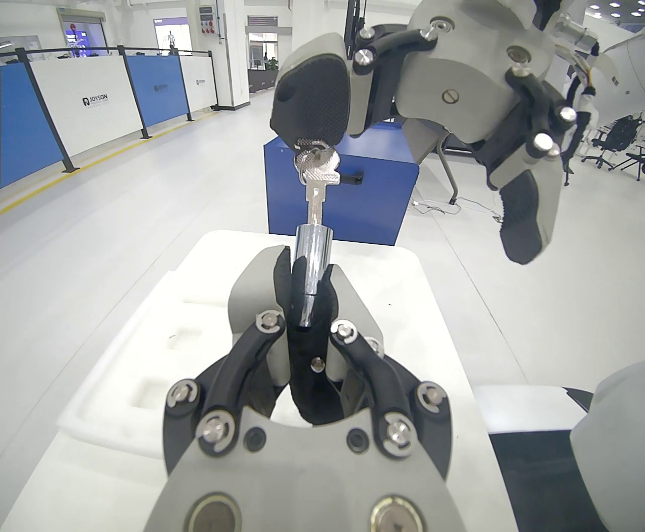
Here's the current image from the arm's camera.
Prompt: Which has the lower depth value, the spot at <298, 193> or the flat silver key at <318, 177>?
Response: the flat silver key at <318, 177>

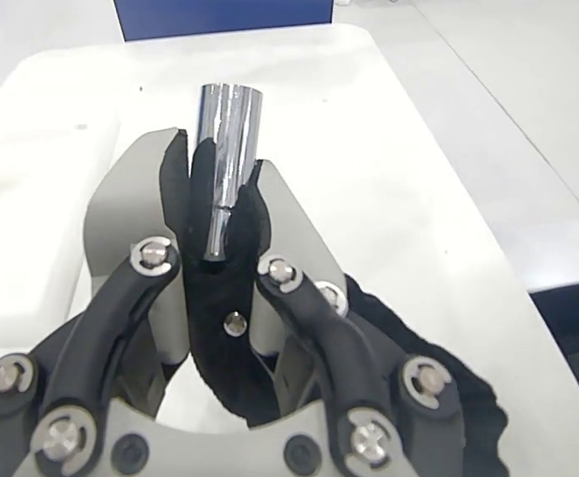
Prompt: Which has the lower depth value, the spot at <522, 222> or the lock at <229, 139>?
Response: the lock at <229, 139>

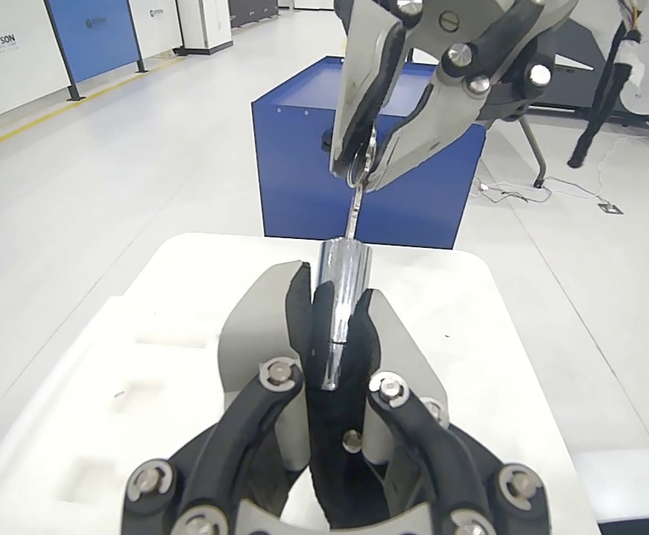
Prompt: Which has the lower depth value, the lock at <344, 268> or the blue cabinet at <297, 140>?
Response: the lock

